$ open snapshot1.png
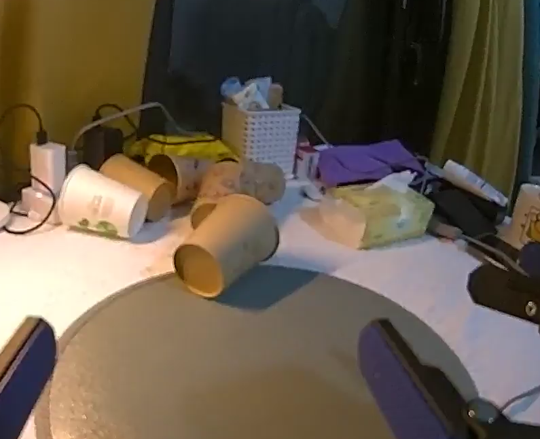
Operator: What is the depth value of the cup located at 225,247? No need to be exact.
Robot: 13 in
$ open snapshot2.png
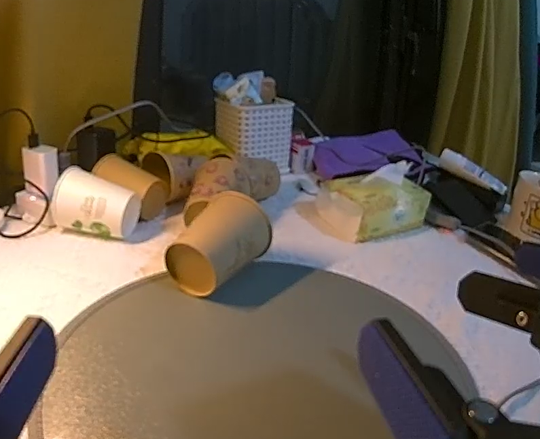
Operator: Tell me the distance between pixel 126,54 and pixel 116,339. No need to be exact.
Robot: 16 in
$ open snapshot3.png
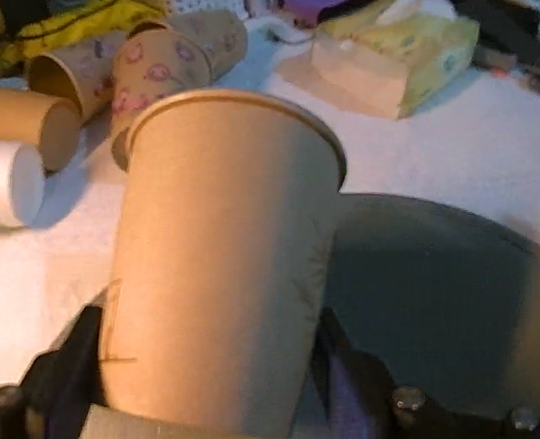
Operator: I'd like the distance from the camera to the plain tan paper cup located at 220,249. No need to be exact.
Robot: 4 in
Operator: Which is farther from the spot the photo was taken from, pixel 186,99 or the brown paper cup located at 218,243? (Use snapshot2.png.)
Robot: Pixel 186,99
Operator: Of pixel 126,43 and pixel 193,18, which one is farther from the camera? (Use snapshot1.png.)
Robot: Pixel 193,18
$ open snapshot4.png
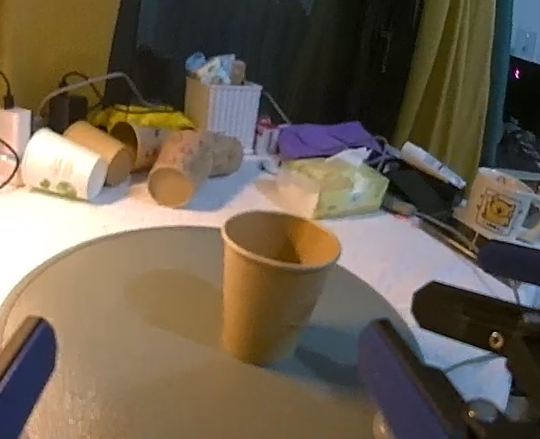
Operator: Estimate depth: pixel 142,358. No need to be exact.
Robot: 9 in
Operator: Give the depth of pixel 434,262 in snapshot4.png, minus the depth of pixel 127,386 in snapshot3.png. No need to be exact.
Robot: 15 in
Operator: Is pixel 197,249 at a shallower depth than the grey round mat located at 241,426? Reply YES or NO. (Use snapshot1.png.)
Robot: NO
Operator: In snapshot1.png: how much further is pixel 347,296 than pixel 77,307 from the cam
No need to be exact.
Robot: 3 in
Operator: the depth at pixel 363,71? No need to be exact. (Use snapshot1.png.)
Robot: 46 in
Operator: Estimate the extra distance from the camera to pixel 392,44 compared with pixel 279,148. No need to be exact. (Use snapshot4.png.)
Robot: 18 in
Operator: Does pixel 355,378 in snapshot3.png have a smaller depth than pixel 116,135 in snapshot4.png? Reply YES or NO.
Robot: YES
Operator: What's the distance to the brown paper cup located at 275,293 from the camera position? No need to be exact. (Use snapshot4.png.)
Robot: 9 in
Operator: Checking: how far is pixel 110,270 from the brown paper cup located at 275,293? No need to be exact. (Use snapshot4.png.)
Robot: 6 in
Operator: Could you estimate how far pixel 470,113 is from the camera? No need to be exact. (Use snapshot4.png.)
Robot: 45 in
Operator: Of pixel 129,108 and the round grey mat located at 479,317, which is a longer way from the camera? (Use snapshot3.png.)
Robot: Pixel 129,108
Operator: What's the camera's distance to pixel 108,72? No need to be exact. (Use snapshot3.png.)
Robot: 11 in
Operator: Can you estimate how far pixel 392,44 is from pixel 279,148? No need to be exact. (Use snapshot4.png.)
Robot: 28 in
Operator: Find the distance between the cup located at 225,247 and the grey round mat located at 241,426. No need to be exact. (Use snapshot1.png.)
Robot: 6 in
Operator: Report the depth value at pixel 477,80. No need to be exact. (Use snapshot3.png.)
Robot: 12 in
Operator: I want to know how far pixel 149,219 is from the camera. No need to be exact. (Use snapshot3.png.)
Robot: 4 in
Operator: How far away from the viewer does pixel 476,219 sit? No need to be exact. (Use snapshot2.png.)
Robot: 21 in
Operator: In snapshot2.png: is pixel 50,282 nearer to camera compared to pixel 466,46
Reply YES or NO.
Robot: YES
